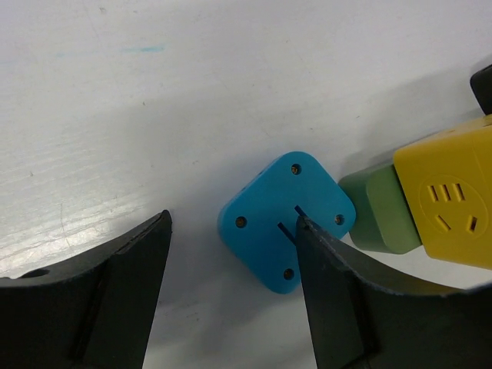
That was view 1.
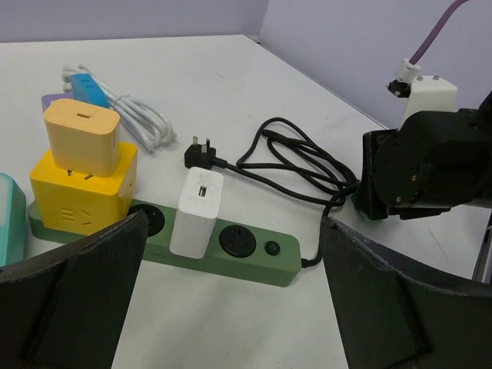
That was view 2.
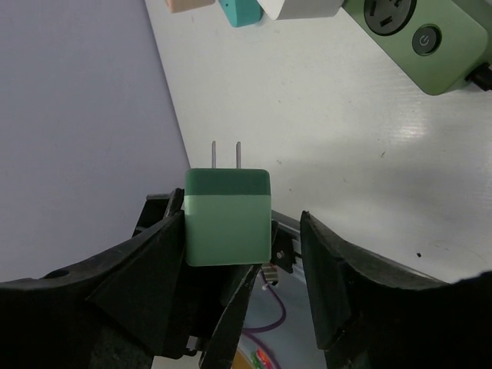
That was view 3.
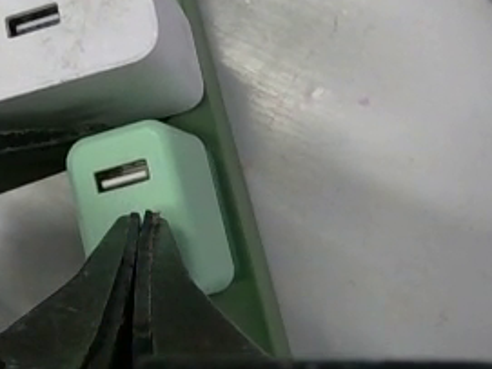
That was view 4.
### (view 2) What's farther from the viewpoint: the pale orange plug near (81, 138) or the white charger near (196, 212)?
The white charger.

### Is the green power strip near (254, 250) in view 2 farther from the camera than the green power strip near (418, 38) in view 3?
Yes.

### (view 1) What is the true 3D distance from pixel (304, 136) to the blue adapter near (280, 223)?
5.6 cm.

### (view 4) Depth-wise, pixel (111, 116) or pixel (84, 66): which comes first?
Pixel (84, 66).

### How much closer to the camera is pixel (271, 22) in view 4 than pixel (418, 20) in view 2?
37.7 cm.

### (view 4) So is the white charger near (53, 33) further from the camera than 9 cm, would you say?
Yes.

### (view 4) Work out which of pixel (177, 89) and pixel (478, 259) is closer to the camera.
Pixel (177, 89).

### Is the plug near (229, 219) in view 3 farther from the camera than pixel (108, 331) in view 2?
Yes.

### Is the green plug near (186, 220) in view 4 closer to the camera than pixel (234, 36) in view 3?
Yes.

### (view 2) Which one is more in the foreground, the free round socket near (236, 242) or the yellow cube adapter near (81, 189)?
The yellow cube adapter.

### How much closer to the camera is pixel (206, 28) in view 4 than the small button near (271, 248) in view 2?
6.1 cm.

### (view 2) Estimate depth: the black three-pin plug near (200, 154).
37.4 cm.

